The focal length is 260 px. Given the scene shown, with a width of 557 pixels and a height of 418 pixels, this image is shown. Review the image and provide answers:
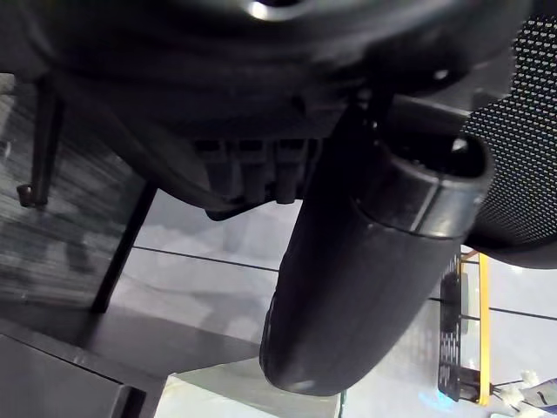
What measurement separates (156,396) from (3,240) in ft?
2.16

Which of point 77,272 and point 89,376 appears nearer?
point 89,376

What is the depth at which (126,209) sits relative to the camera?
35.88 inches

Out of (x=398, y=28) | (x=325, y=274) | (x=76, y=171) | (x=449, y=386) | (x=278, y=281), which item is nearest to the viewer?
(x=398, y=28)

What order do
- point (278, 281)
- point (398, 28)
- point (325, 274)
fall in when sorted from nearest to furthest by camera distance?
point (398, 28) → point (325, 274) → point (278, 281)

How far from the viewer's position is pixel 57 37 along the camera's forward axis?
43 mm

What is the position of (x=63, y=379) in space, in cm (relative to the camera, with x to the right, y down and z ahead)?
(-21.5, 15.1, 24.6)

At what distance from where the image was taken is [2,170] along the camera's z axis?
57.3 centimetres

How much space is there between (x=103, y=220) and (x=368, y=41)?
0.99m

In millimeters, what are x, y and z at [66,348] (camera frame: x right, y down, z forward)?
(-228, 131, 265)

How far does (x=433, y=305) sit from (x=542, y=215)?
0.50 metres

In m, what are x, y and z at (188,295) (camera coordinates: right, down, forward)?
(-0.304, 0.226, 0.780)

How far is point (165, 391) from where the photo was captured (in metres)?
0.23

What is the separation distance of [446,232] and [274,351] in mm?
60

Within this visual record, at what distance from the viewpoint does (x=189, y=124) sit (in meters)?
0.07

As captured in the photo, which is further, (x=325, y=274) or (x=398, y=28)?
(x=325, y=274)

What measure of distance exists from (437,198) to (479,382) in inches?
24.67

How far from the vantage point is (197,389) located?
0.23m

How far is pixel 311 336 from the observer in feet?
0.23

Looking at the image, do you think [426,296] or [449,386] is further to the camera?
[449,386]

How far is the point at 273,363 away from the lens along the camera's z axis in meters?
0.08

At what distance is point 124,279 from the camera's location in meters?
0.84
